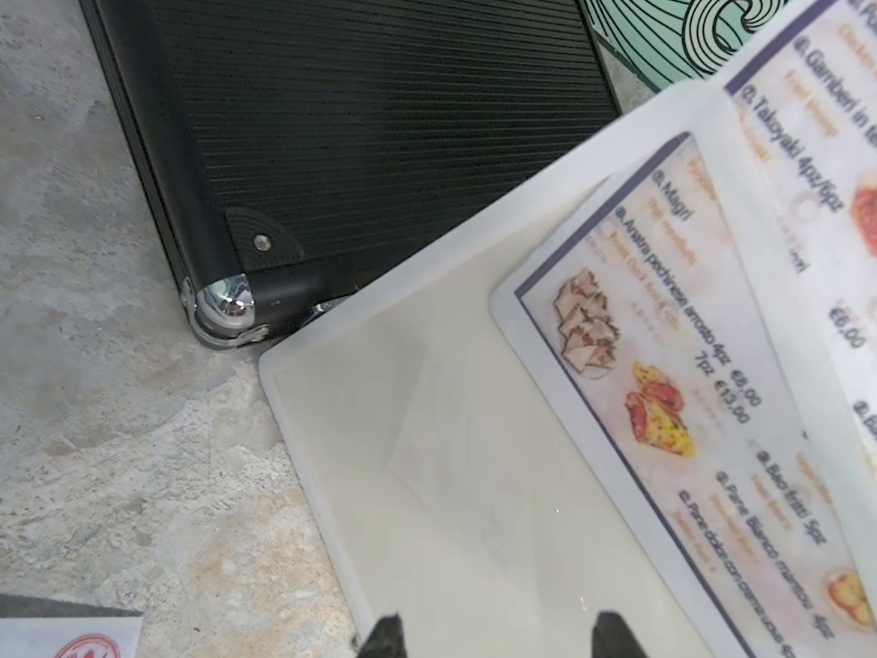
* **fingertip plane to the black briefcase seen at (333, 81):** 20.1 centimeters.
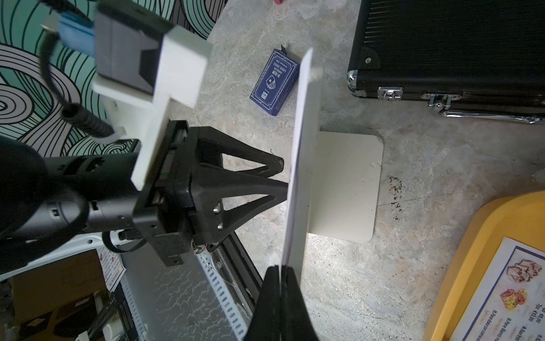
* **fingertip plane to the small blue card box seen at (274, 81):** 30.0 centimeters.
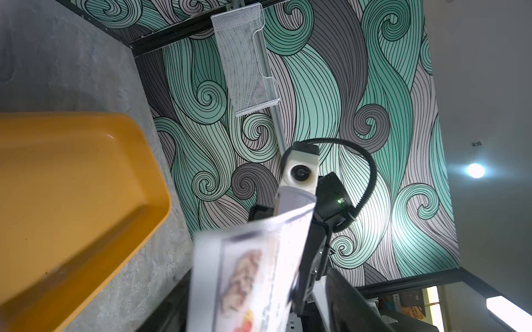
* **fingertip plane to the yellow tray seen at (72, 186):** 23.2 centimeters.
